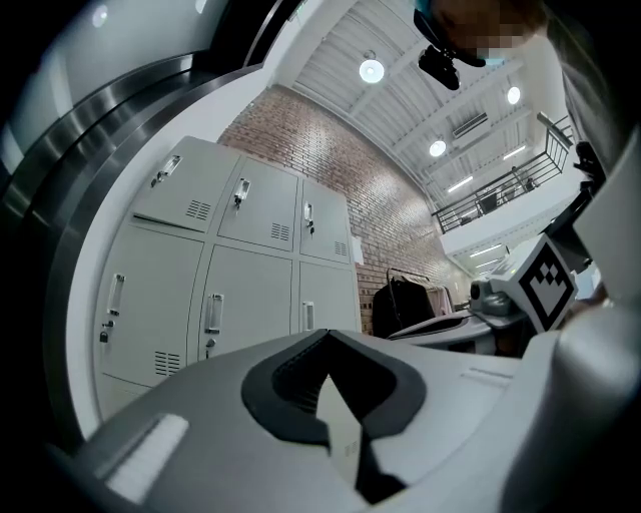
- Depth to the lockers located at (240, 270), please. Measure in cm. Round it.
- 43 centimetres
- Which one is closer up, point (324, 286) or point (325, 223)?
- point (324, 286)
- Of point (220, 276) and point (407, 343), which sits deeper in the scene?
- point (220, 276)
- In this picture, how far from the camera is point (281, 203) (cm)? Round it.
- 60 centimetres
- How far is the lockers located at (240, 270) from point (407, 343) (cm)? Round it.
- 45 centimetres
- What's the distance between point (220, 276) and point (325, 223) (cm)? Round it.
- 48 centimetres
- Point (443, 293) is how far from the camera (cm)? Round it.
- 135 centimetres
